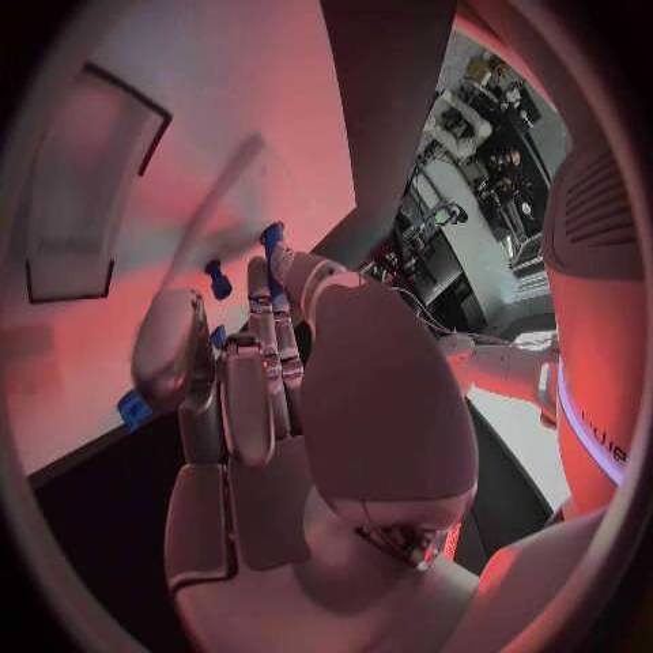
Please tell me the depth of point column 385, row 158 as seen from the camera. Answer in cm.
16.5
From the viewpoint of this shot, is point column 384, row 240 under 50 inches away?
Yes.
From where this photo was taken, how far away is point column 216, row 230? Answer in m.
0.094
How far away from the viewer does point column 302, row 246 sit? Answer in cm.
20.3
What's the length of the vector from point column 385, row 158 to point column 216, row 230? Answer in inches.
7.3
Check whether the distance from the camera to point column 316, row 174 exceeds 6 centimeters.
Yes.
